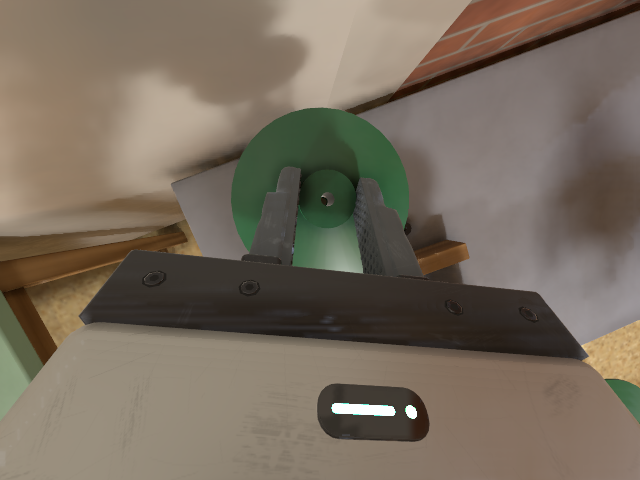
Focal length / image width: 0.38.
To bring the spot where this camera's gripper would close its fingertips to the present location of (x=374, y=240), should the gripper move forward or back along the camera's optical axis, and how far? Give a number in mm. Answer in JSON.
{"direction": "back", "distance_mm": 44}

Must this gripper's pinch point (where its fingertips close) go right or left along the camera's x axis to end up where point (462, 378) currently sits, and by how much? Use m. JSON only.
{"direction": "right", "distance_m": 0.023}

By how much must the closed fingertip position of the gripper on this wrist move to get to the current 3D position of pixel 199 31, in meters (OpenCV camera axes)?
(-0.092, -0.121, 0.040)

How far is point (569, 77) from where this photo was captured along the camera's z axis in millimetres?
506

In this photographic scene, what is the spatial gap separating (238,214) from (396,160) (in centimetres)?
10.6

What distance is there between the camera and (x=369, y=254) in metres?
0.108

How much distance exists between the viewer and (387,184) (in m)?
0.166

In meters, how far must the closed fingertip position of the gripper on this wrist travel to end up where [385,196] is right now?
0.041

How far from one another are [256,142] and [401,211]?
0.331 ft

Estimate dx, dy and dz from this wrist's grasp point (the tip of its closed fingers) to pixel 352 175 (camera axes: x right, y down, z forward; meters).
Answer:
(0.015, -0.010, 0.009)

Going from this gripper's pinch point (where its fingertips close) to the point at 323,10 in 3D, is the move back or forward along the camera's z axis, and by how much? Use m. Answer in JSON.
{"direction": "forward", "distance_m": 0.066}

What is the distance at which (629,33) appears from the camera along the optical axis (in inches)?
20.03

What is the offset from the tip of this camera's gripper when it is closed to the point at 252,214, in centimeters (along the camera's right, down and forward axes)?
(-4.6, 1.4, 1.0)

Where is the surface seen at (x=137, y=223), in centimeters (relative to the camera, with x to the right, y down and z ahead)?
(-57.4, -5.2, 82.2)

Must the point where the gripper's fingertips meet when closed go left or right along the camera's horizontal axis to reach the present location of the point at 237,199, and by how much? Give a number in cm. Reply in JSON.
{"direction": "left", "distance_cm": 5.5}

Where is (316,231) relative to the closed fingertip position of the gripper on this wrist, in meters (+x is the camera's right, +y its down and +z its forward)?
(-0.007, 0.024, 0.010)

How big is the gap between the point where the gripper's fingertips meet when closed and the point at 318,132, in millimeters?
37

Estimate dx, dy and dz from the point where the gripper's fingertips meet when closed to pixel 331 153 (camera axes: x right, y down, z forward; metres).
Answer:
(0.003, -0.023, 0.008)

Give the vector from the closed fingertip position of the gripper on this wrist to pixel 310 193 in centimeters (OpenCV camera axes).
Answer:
(-1.0, 0.4, -0.8)

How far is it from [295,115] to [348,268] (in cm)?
10.1
